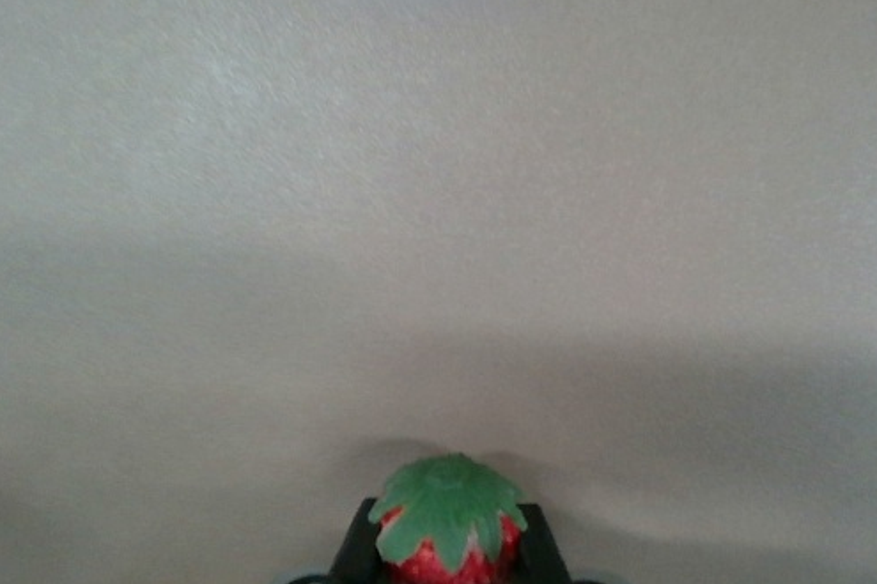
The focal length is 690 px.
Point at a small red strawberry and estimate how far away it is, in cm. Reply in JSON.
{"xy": [447, 545], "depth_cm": 13.3}
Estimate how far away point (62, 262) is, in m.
0.165
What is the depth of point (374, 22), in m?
0.158
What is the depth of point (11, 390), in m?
0.168
